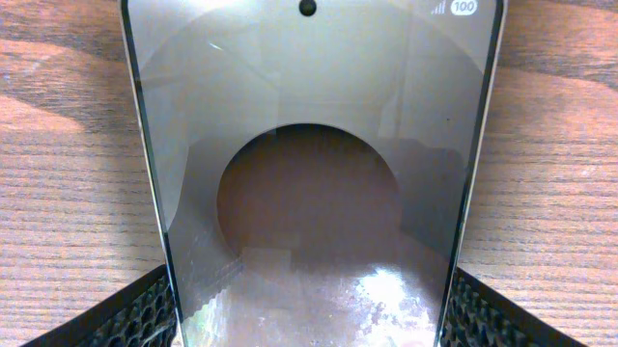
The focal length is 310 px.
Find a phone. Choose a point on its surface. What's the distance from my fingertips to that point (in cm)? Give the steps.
Where the fingertips would meet: pixel (308, 284), depth ≈ 9.5 cm
Phone: pixel (312, 99), depth ≈ 6.9 cm
Forward = object depth - fingertip depth = 6.9 - 9.5 = -2.6 cm
Right of the fingertips ≈ 0.1 cm
Down from the fingertips ≈ -5.0 cm
Distance = sqrt(forward^2 + right^2 + down^2) = sqrt((-2.6)^2 + 0.1^2 + (-5.0)^2) = 5.6 cm
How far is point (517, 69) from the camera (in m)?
0.074
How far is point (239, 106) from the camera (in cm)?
7.0
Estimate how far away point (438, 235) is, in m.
0.082
